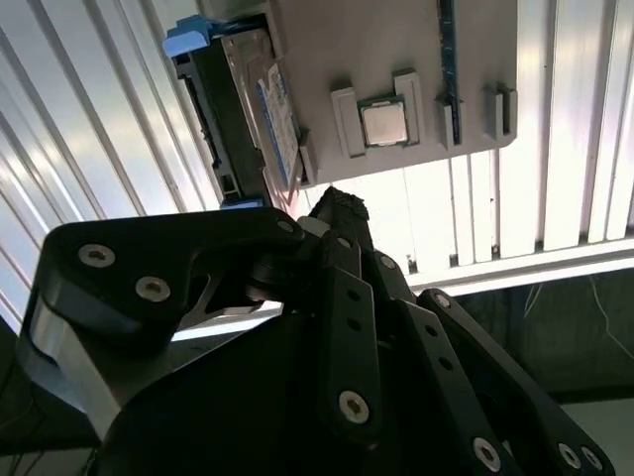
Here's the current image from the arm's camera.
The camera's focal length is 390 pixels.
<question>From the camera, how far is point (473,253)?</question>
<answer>That's 380 millimeters.</answer>
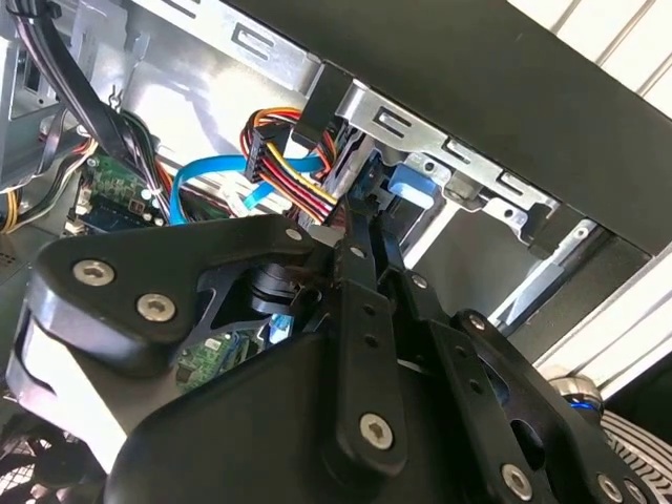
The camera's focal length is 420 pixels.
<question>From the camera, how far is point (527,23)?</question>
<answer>That's 110 millimeters.</answer>
